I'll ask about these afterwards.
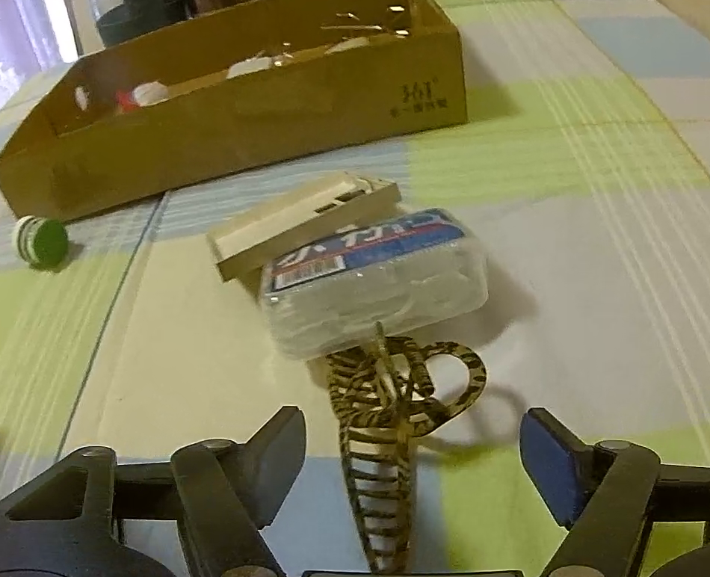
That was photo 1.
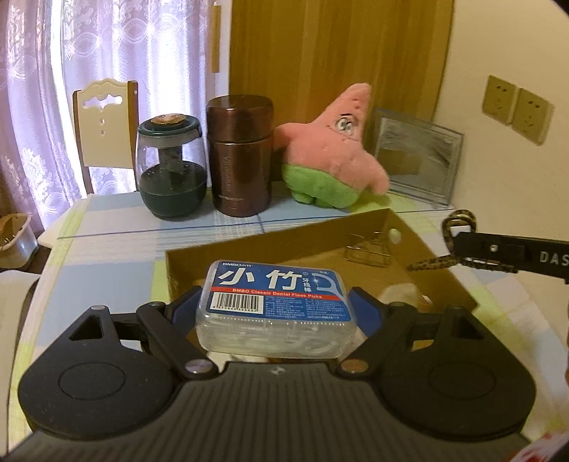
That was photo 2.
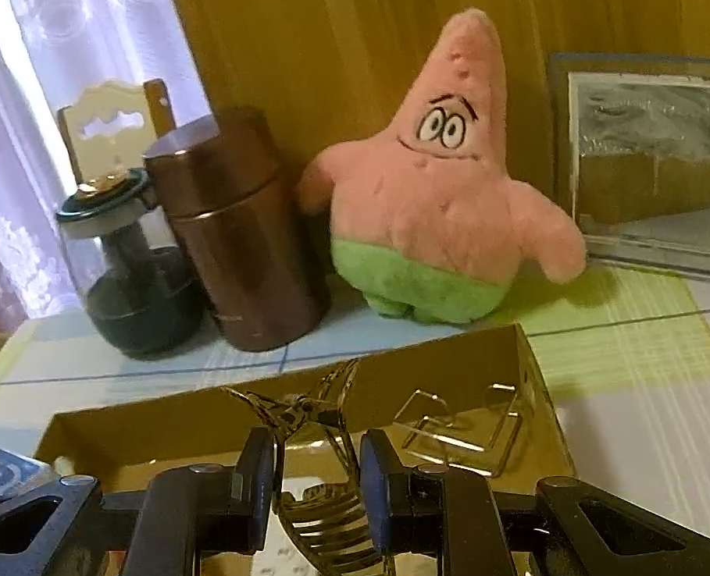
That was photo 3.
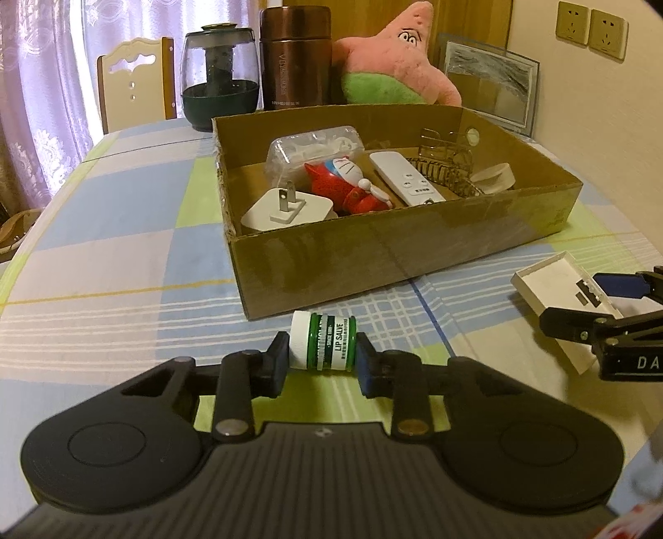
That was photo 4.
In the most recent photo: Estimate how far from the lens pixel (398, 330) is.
18.4 cm.

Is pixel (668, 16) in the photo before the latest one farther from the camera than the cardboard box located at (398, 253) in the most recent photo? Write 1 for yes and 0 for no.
1

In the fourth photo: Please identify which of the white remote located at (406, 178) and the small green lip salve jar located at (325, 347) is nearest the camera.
The small green lip salve jar.

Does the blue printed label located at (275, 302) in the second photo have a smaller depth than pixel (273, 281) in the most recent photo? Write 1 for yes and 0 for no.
1

